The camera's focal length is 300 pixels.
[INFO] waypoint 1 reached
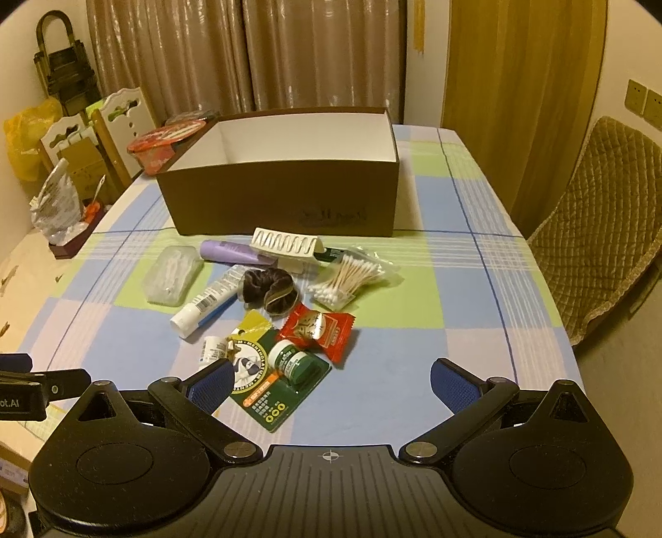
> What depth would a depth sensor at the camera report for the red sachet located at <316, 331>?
roughly 29.4 cm
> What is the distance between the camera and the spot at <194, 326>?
roughly 31.9 cm
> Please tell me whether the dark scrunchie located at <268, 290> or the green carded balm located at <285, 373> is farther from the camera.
the dark scrunchie
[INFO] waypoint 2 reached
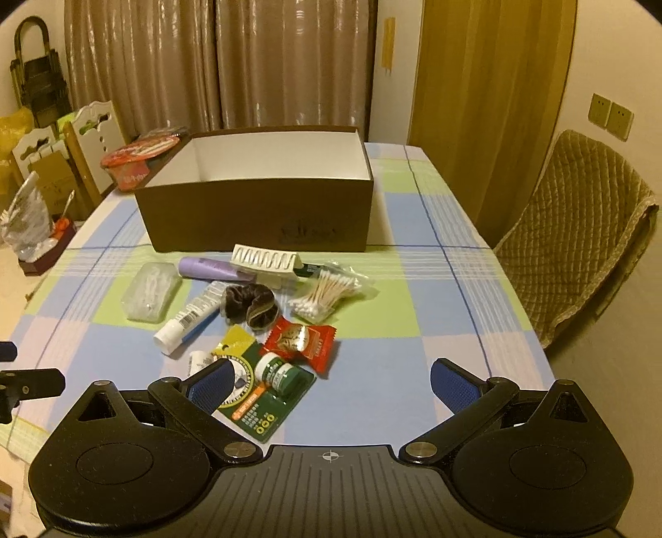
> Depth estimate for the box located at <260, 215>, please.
roughly 40.4 cm
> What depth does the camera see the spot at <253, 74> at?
roughly 129.7 cm
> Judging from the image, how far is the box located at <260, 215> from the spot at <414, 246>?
roughly 23.5 cm
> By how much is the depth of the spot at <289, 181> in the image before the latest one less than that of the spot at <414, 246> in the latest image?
9.2 cm
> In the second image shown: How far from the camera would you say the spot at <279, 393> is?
roughly 27.7 cm
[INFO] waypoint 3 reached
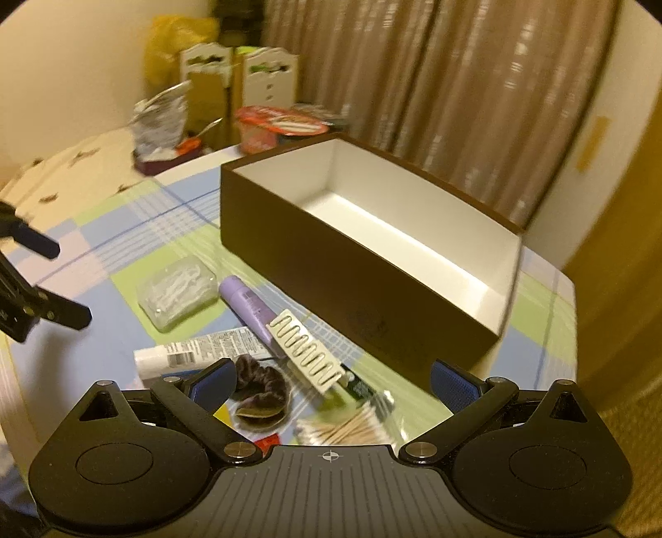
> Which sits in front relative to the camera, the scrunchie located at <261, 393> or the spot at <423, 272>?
the scrunchie located at <261, 393>
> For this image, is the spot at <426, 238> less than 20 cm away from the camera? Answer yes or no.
no
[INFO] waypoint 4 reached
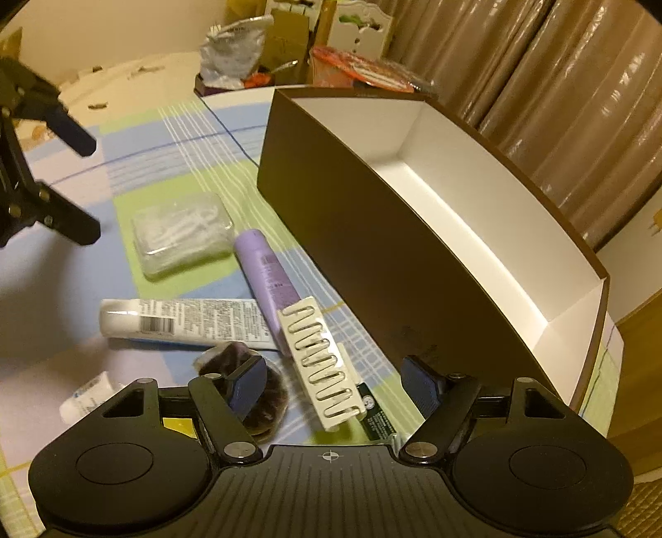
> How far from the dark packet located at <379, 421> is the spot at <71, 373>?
roughly 23.5 cm
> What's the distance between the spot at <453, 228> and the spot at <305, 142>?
roughly 24.5 cm
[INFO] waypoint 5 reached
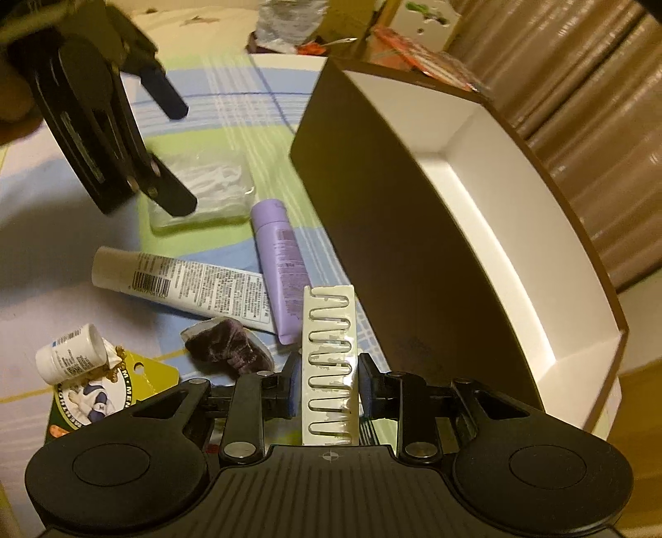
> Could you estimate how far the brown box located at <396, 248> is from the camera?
roughly 19.6 cm
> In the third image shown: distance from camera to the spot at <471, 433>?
roughly 6.1 cm
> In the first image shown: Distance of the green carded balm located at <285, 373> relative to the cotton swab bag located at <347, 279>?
roughly 12.9 cm
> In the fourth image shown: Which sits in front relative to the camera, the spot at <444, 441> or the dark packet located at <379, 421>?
the spot at <444, 441>
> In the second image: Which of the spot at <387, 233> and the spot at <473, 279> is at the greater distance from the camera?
the spot at <387, 233>
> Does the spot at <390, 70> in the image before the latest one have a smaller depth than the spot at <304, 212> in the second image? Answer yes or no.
no
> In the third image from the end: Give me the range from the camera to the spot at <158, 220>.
roughly 40.9 cm
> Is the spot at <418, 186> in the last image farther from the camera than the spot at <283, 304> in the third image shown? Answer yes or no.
no
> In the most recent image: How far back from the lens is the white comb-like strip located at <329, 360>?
roughly 13.6 cm
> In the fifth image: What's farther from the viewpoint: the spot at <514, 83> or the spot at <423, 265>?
the spot at <514, 83>
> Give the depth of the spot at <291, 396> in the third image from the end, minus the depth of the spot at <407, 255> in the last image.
8.6 cm
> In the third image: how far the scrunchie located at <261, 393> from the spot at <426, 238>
roughly 36.2 cm
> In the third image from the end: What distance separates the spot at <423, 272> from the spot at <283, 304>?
roughly 21.7 cm
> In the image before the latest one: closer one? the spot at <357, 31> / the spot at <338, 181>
the spot at <338, 181>
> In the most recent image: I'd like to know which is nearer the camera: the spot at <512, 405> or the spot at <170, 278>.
the spot at <512, 405>
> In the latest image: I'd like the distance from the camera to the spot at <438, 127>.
roughly 34.3 cm
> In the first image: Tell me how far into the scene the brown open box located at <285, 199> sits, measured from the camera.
roughly 39.5 cm
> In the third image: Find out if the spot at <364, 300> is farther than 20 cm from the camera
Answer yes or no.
yes
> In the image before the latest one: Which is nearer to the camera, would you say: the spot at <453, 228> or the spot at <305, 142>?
the spot at <305, 142>
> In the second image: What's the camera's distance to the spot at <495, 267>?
roughly 43.3 cm
